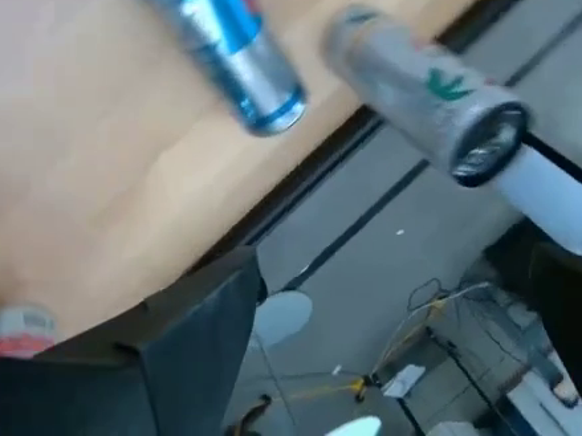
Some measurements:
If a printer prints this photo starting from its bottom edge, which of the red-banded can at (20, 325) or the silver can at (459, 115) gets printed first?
the red-banded can
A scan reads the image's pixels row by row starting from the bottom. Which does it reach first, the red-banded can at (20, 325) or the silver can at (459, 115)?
the red-banded can
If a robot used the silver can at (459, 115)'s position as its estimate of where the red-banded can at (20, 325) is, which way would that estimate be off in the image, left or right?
right
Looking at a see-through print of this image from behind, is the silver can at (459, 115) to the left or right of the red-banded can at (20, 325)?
left
